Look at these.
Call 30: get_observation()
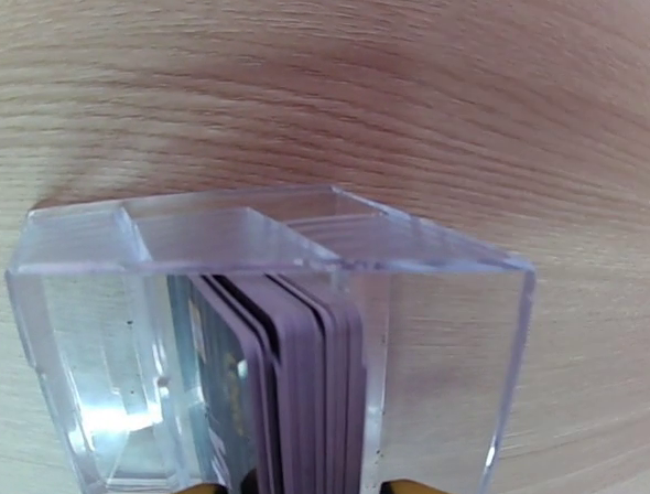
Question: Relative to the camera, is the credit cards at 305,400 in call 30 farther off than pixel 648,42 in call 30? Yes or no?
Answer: no

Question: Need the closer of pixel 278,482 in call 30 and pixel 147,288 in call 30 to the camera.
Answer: pixel 278,482 in call 30

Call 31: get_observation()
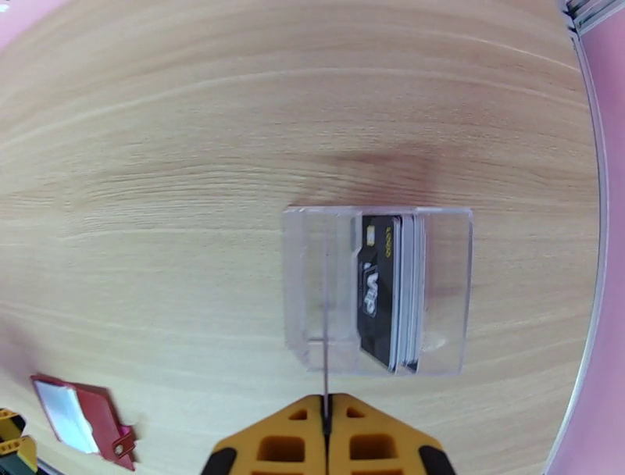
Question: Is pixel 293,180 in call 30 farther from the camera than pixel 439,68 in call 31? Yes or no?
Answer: no

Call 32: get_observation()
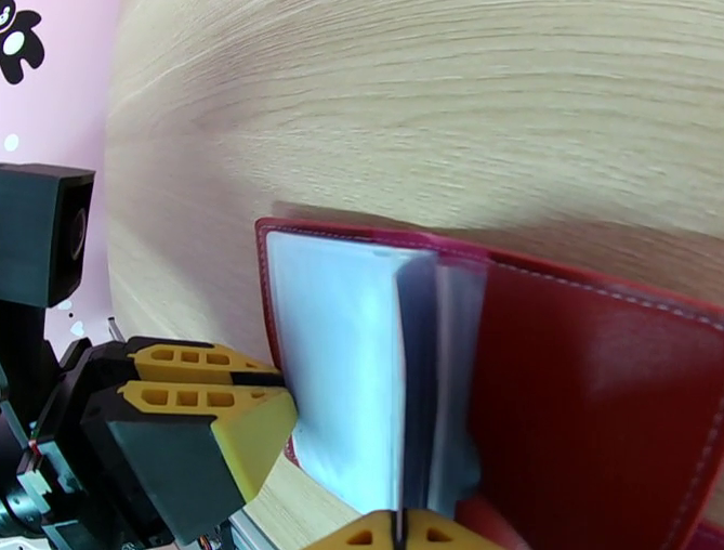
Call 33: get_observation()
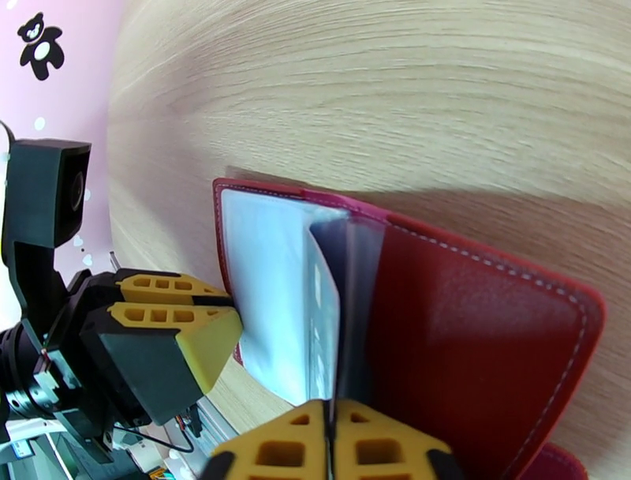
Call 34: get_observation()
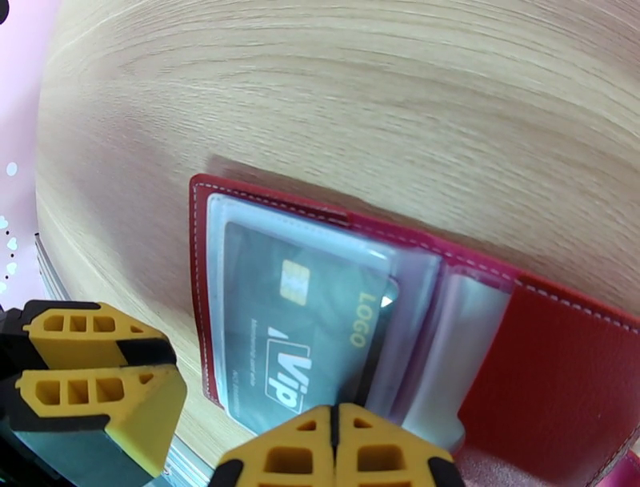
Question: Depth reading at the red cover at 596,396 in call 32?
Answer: approximately 7.9 centimeters

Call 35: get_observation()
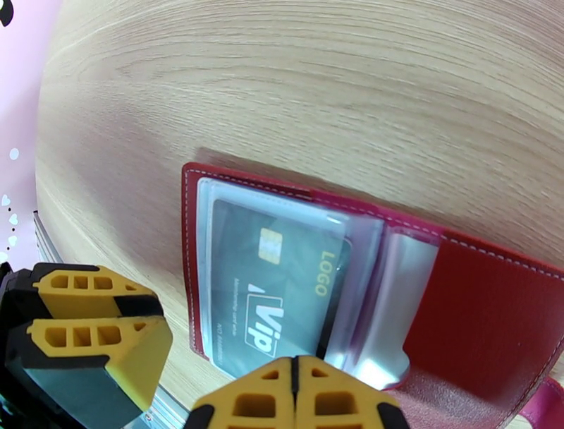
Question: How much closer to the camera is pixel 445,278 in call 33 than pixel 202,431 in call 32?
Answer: 4.5 centimeters

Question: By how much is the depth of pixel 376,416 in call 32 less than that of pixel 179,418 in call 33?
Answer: 20.5 centimeters

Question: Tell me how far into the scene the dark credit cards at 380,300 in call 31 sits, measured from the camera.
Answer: approximately 18.8 centimeters

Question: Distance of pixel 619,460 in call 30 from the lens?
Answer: approximately 19.8 centimeters

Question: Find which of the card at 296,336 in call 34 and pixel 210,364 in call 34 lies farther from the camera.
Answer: pixel 210,364 in call 34

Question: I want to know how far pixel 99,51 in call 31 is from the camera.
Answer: approximately 22.8 centimeters

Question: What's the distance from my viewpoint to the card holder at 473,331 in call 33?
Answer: approximately 7.7 centimeters

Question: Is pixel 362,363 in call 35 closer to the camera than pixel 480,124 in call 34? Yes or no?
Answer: no

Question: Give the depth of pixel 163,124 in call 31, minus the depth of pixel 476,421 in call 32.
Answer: 13.1 centimeters

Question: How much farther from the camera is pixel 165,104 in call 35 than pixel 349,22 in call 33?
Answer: 3.9 centimeters

